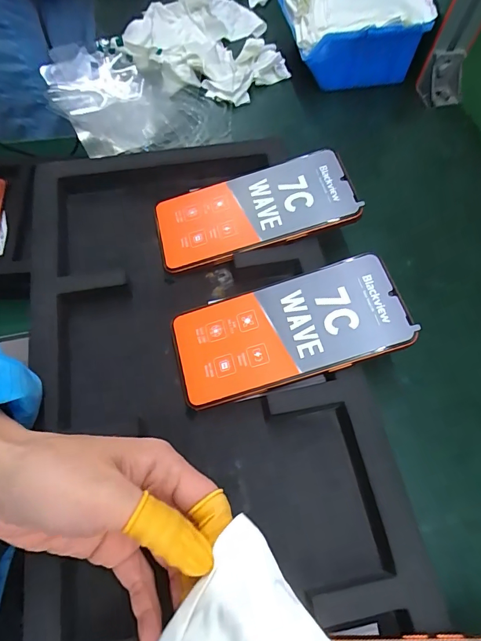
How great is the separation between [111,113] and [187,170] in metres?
0.116

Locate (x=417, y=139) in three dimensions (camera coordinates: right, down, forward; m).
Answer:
(0.186, -0.191, 0.416)

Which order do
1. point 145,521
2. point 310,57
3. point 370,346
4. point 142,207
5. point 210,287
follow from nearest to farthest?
1. point 145,521
2. point 370,346
3. point 210,287
4. point 142,207
5. point 310,57

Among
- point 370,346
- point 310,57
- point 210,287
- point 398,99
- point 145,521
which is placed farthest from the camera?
point 398,99

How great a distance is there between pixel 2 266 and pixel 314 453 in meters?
0.485

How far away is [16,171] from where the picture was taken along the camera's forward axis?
58.1 cm

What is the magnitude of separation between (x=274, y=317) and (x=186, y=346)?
0.068m

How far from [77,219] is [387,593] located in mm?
353

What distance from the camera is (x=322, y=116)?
42.6 centimetres

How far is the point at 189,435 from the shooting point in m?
0.273

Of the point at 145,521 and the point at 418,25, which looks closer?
the point at 145,521

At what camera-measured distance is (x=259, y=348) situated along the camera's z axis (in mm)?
281

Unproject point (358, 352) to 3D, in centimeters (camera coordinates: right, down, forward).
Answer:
(7.9, 2.2, 26.5)

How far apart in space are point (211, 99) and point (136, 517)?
0.406 meters

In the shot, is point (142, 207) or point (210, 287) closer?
point (210, 287)

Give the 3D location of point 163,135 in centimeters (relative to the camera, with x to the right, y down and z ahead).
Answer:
(-7.7, -18.5, 39.6)

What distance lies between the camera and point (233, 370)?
0.277 metres

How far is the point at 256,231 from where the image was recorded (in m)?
0.314

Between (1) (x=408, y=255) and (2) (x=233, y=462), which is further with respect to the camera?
(1) (x=408, y=255)

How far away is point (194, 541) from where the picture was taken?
0.179m

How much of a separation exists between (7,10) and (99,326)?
1.740 feet

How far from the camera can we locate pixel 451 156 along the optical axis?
0.396 meters

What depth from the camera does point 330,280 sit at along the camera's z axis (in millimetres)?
288
